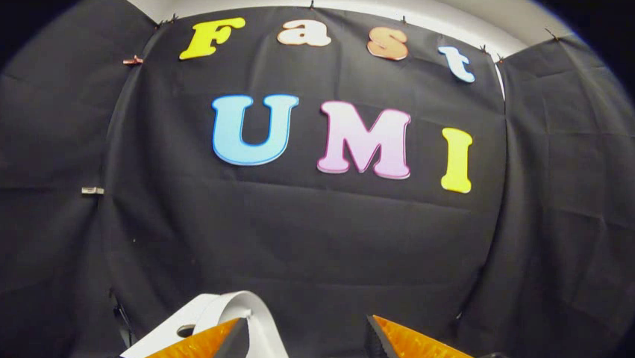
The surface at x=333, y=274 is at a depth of 32.5 in.
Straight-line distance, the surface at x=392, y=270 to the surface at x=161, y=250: 37.0 in.
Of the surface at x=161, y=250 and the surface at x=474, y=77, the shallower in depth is the surface at x=161, y=250.
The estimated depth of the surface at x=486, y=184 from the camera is 35.9 in.
